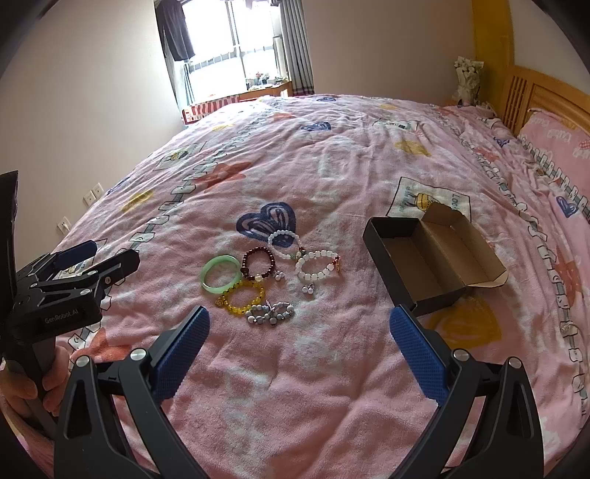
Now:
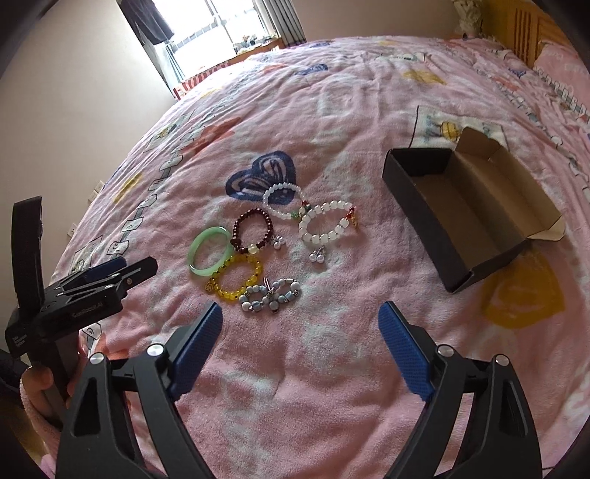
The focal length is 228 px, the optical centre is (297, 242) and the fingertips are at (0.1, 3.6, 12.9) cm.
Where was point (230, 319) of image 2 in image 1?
[237, 328]
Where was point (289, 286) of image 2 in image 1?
[286, 308]
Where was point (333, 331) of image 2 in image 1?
[318, 341]
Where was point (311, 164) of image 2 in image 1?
[309, 218]
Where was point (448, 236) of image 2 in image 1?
[401, 281]
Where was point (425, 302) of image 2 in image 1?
[384, 326]
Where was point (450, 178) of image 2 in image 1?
[414, 241]
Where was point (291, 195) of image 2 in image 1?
[291, 240]
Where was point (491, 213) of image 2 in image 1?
[441, 268]
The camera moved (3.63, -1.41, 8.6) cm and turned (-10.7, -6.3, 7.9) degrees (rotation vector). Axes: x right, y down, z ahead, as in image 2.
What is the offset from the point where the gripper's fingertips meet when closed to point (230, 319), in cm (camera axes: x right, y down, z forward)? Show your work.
In image 1: (237, 328)
Lens distortion: small
With the camera's turn undone = (237, 328) rotated by (10.7, 6.3, -7.9) degrees = (274, 286)
Shift in x = 274 - 230 = 44 px
Pixels from centre = 274 - 297 = -23 px
Depth = (focal length × move right - pixels from centre × move ahead) / shift = (228 × 3.63 - (-23) × 8.6) / 44 = (827.64 - (-197.8)) / 44 = 1025.44 / 44 = 23.3 cm
Right of the camera ≈ -7.4 cm
Down from the camera ≈ 8.5 cm
Offset = (right, down, depth) - fingertips = (-7.4, 8.5, 23.3) - (0.1, 3.6, 12.9) = (-7.5, 4.9, 10.4) cm
Is that point where the fingertips would close? no
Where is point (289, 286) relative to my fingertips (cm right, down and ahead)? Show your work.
In image 1: (286, 308)
Lens distortion: small
With the camera's turn undone = (286, 308) rotated by (10.7, 6.3, -7.9) degrees = (317, 263)
Shift in x = 317 - 289 = 28 px
Pixels from centre = 317 - 297 = 20 px
Depth = (focal length × move right - pixels from centre × move ahead) / shift = (228 × 3.63 - 20 × 8.6) / 28 = (827.64 - 172) / 28 = 655.64 / 28 = 23.4 cm
Right of the camera = (x - centre x) × depth / focal length = (289 - 297) × 23.4 / 228 = -0.8 cm
Down from the camera = (y - centre y) × depth / focal length = (286 - 242) × 23.4 / 228 = 4.5 cm
Offset = (right, down, depth) - fingertips = (-0.8, 4.5, 23.4) - (0.1, 3.6, 12.9) = (-0.9, 0.9, 10.5) cm
Is that point where the fingertips would close? no
